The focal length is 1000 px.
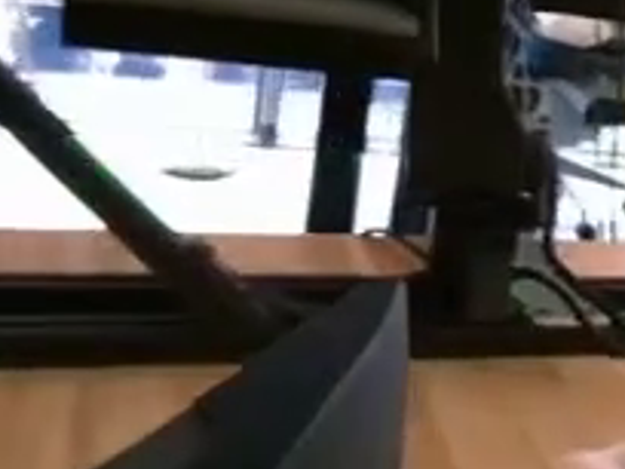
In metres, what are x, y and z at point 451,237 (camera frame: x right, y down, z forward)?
(0.081, 0.002, 0.567)

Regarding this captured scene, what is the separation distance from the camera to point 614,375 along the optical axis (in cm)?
56.9

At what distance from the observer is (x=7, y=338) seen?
0.535m

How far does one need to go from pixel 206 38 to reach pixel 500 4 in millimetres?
432

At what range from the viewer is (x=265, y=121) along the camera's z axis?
11.200ft

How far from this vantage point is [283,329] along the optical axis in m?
0.560

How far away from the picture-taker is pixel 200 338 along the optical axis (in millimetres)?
550

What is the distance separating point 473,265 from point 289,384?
1.627 ft

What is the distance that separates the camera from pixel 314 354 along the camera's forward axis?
88 mm

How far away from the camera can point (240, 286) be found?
21.74 inches

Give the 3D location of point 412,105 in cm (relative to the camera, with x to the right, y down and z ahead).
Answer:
(5.4, -6.9, 52.7)

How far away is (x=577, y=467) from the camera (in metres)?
0.477

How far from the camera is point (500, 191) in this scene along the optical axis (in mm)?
542

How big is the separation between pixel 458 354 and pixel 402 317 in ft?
1.578

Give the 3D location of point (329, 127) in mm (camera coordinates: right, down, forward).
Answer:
(27, -148, 1370)
